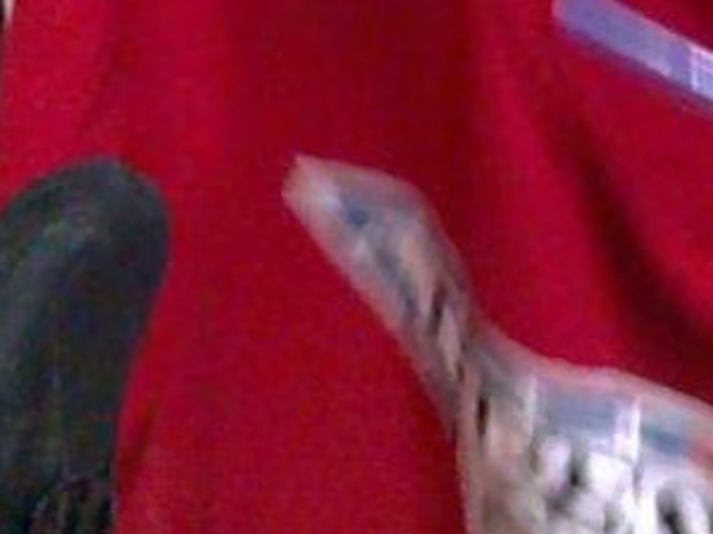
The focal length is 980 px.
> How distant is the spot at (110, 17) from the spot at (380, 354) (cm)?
11.2 centimeters
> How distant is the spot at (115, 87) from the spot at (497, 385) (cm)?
12.2 centimeters
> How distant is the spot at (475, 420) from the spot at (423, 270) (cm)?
4.6 centimeters
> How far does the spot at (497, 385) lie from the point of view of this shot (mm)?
254 millimeters
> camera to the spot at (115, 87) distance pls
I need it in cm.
23.5 centimeters
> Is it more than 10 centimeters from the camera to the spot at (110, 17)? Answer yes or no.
Yes
